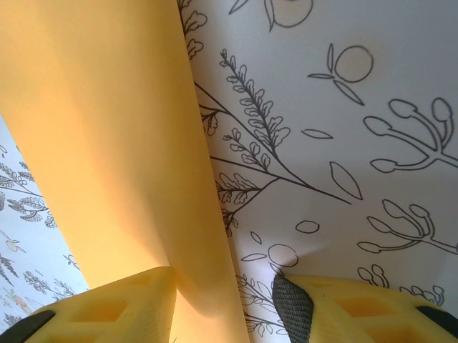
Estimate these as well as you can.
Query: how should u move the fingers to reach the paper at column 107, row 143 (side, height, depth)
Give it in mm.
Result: left 37 mm, up 45 mm and forward 8 mm
